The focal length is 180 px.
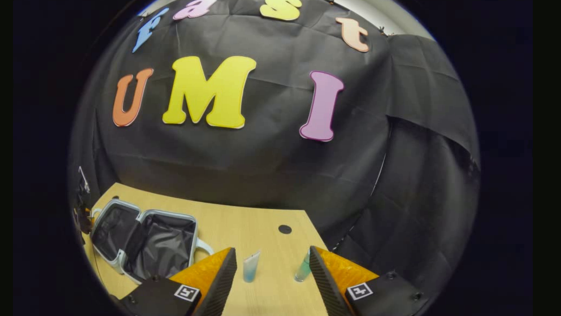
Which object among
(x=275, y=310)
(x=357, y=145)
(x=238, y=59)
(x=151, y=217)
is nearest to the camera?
(x=275, y=310)

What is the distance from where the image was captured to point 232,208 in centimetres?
72.8

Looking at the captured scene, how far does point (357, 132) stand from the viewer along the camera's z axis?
78.1cm

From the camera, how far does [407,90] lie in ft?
2.261

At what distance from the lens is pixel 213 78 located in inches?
23.09

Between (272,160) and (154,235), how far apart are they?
55.0cm

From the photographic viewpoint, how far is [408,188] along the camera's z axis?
2.291 ft

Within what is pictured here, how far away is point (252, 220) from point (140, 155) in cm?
59.0

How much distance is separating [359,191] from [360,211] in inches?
6.51

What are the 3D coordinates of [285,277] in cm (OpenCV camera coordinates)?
(2.1, 40.3, 42.0)

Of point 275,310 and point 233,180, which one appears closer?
point 275,310

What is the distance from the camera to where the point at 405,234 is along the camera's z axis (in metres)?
0.635

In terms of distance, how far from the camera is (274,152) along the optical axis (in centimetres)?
71.1

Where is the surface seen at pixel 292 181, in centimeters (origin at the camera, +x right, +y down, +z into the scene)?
(5.4, 11.3, 77.0)

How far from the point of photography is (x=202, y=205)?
687 millimetres

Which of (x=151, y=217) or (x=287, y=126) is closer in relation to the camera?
(x=151, y=217)

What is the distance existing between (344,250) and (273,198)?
66.0cm

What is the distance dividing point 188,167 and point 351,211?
872 mm

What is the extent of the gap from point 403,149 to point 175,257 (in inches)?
42.42

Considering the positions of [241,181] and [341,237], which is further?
[341,237]

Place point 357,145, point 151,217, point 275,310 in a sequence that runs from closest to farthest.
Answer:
point 275,310 → point 151,217 → point 357,145

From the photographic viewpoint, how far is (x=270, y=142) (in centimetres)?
69.4

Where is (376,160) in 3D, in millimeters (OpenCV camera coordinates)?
(505, -6, 845)
